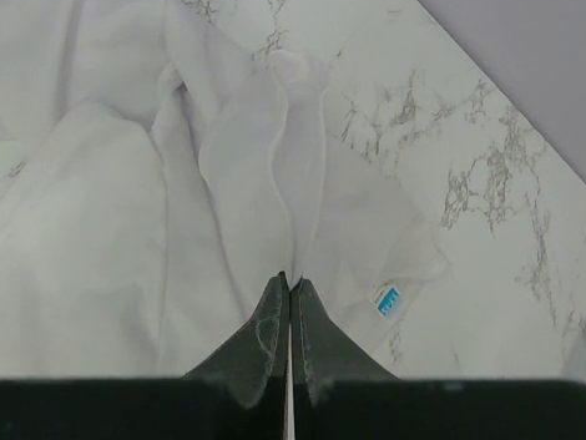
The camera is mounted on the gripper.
Point <60, 276>: less than 70 cm from camera? Return a boolean. true
Point <425, 89>: less than 20 cm from camera? Return a boolean. false
Point <337, 47>: less than 50 cm from camera? Return a boolean. true
Point <393, 52>: less than 52 cm from camera? Return a boolean. true
Point <122, 320>: less than 20 cm from camera? Return a boolean. false
Point <51, 223>: less than 10 cm from camera? Return a boolean. false
How much distance lies between point <425, 89> and point <51, 223>, point to point? (in centimeters) 29.5 cm
I want to know how far point <405, 23> is from the camera. (in centimeters) 39.7 cm
